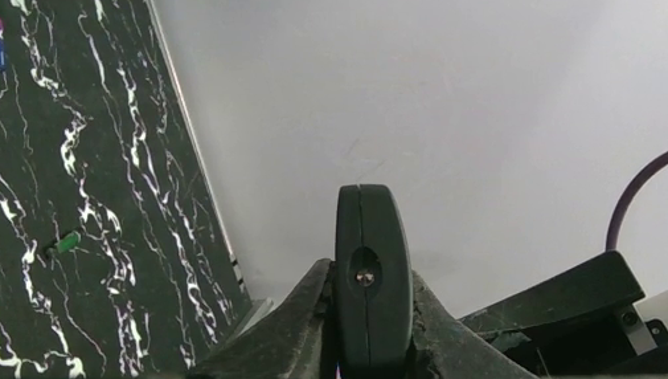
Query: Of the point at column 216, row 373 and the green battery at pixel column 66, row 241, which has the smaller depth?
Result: point at column 216, row 373
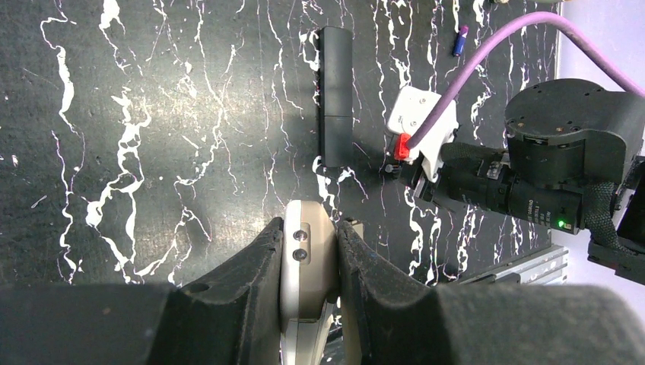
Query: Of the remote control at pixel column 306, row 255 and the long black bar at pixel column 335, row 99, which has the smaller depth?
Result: remote control
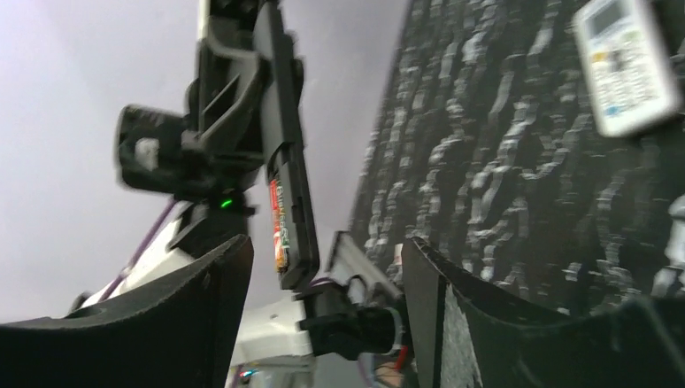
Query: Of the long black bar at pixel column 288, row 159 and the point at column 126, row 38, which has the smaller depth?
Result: long black bar at pixel column 288, row 159
